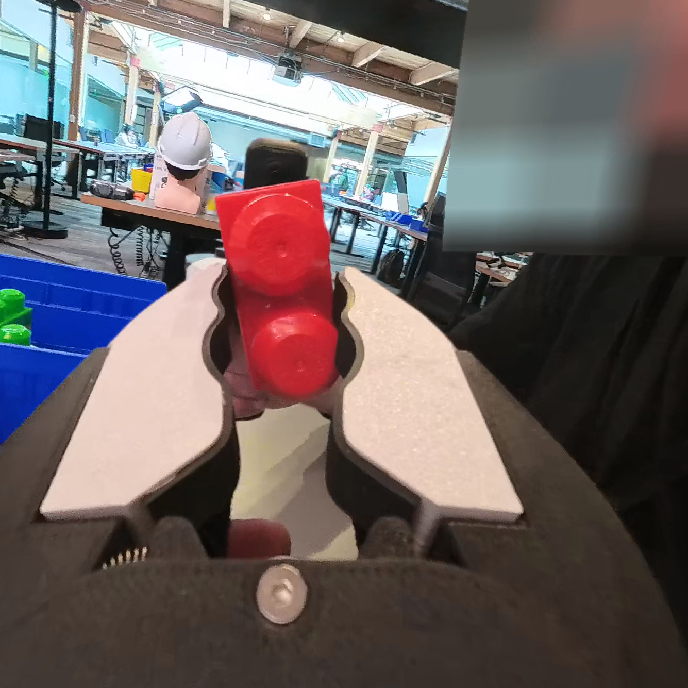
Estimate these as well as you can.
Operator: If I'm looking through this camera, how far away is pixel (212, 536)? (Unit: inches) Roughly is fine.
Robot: 11 inches
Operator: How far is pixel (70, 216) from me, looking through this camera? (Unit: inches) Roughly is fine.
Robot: 169 inches
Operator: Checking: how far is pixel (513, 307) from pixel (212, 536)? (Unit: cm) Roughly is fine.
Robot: 35 centimeters
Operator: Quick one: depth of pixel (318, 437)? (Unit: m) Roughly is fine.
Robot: 0.47 meters
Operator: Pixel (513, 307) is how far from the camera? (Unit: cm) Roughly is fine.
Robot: 45 centimeters
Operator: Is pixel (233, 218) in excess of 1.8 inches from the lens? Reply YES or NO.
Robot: YES
